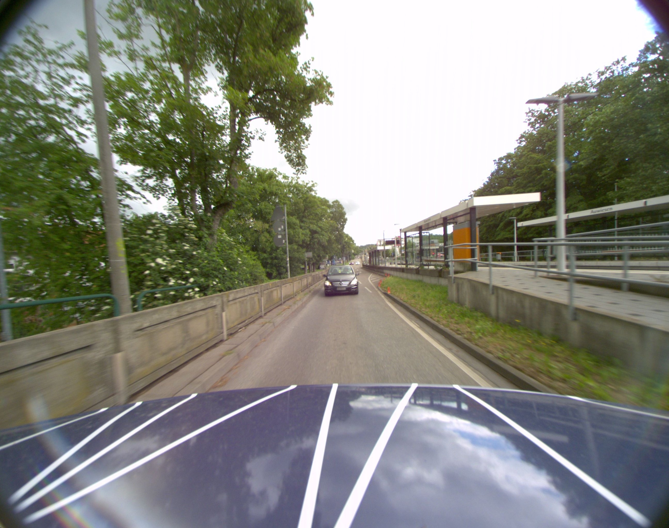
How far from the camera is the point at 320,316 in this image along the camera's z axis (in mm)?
7623

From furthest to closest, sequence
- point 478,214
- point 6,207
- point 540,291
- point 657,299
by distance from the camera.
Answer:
point 478,214
point 6,207
point 540,291
point 657,299

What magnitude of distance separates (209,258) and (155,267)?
1847 millimetres

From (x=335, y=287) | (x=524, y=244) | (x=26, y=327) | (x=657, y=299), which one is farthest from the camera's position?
(x=524, y=244)

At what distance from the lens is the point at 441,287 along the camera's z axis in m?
11.6

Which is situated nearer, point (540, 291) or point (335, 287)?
point (540, 291)

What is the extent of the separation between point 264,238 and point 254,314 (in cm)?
1645

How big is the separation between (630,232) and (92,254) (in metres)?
42.0

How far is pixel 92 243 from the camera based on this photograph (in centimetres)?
759

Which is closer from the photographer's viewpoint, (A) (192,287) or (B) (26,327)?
(A) (192,287)

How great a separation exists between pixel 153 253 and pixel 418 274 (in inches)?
522

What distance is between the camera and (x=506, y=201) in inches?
325

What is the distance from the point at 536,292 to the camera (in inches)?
200

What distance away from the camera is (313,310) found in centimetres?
904

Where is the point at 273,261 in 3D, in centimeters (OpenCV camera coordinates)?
(-615, -52, 2324)

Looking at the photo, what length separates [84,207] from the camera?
6.74m

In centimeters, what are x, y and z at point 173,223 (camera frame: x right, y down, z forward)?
(-626, -167, 907)

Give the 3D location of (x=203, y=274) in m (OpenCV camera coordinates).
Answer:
(-4.67, 0.29, 8.27)

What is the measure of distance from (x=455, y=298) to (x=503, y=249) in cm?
4696

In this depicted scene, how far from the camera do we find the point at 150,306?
7728 millimetres

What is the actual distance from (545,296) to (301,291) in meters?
10.00

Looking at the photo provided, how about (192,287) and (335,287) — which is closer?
(192,287)

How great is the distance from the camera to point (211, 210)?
944 cm
